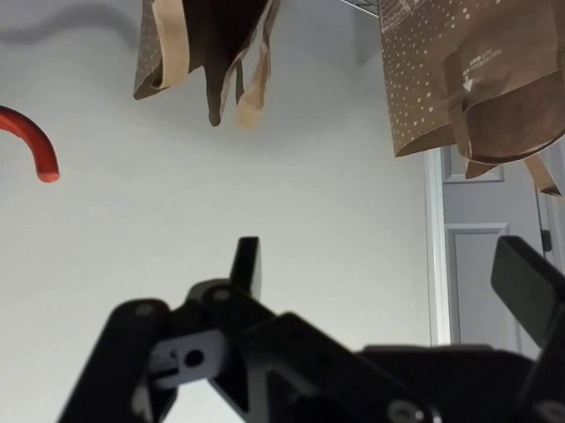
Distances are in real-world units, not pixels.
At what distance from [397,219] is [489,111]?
0.478m

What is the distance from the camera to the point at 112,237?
61.7cm

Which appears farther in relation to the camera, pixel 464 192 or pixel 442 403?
pixel 464 192

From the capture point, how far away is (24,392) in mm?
517

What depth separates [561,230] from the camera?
1.583 meters

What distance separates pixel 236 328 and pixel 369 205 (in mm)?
848

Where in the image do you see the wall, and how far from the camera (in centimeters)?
(343,252), 85.4 centimeters

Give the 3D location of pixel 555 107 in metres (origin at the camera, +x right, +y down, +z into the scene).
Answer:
(0.296, -0.113, 0.458)

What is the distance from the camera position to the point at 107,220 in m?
0.618

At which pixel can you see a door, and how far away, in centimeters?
(469, 277), 164.9 centimeters

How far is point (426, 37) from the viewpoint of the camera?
48.6cm

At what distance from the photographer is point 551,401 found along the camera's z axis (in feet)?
0.230

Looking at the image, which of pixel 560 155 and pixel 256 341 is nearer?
pixel 256 341

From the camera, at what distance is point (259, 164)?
0.788 m

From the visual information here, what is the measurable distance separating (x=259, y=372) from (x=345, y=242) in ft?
2.561

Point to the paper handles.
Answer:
(173, 42)

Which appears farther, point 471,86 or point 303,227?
point 303,227

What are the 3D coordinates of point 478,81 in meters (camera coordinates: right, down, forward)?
(0.190, -0.126, 0.411)

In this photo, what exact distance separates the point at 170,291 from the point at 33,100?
0.322 m

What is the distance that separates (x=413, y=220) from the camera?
3.265ft
